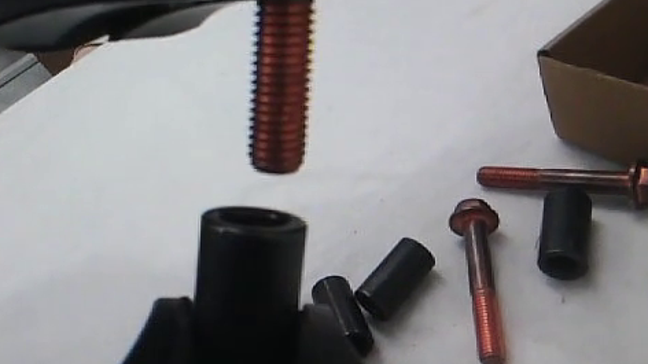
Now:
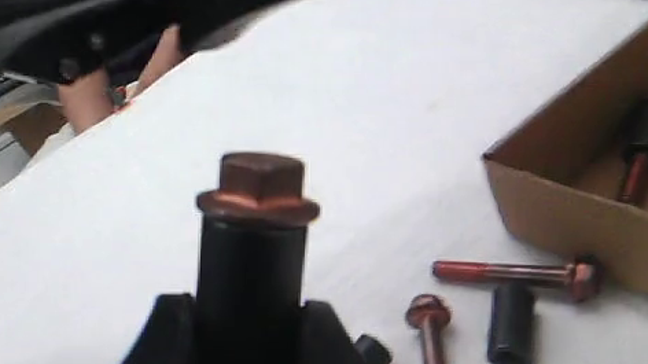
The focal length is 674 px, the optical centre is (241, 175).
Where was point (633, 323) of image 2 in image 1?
out of view
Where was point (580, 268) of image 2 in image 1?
[643, 172]
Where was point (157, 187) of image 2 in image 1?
[184, 95]
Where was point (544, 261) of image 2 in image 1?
[602, 166]
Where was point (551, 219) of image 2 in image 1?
[615, 119]
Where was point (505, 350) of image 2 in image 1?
[558, 257]
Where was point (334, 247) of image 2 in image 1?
[372, 154]
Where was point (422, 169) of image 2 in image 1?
[468, 72]
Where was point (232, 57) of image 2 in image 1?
out of view
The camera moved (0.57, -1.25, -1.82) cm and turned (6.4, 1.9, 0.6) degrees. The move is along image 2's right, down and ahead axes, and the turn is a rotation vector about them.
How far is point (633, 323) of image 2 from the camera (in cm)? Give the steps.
Match in image 1: out of view, so can't triangulate
Estimated depth ~ 27.7 cm
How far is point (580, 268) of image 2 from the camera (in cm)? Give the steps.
Match in image 1: (643, 172)
Lens distortion: small
Corrected for the turn = (643, 172) rotated by (-6.4, -1.9, -0.6) degrees = (616, 243)
Parallax in x = 616 - 580 = 36 px
Pixels from centre = 616 - 241 = 375 px
Depth = (focal length * move right - pixels from centre * move ahead) / parallax = (674 * 0.57 - 375 * (-1.82)) / 36 = (384.18 - (-682.5)) / 36 = 1066.68 / 36 = 29.6 cm
